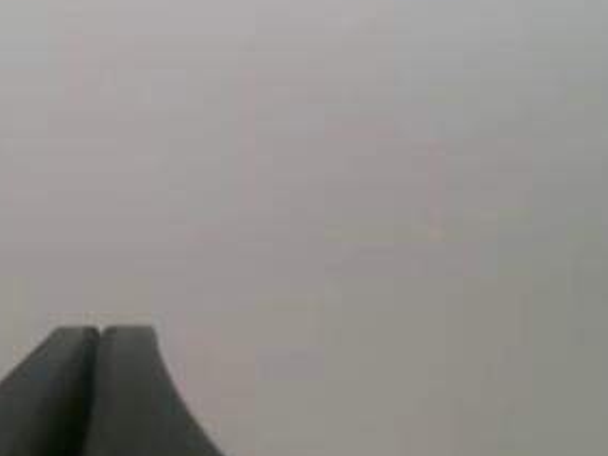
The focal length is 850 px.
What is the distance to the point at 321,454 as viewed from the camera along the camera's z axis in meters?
0.479

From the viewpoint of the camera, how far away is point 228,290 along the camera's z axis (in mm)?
443

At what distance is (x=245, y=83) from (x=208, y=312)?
0.404 feet

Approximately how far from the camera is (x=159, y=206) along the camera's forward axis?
42.5 cm

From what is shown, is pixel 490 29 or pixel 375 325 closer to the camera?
pixel 490 29

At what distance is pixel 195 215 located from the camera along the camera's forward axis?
42.8 centimetres

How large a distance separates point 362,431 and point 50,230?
202mm

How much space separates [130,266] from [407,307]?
5.76 inches

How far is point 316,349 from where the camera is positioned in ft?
1.502

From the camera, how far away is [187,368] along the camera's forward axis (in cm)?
45.5

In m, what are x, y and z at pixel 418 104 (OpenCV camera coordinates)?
(0.055, -0.061, 0.420)

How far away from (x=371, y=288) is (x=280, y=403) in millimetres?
82

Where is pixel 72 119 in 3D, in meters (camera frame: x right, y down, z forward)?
(-0.115, -0.054, 0.408)

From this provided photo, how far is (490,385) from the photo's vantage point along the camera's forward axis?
0.474 meters

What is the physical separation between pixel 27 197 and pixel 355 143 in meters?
0.169

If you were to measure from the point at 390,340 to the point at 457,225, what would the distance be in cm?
7.1

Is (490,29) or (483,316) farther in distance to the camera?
(483,316)

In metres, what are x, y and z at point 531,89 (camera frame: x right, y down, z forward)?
(0.110, -0.068, 0.422)

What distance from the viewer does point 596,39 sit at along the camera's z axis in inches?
16.40

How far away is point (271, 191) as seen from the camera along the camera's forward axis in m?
0.428
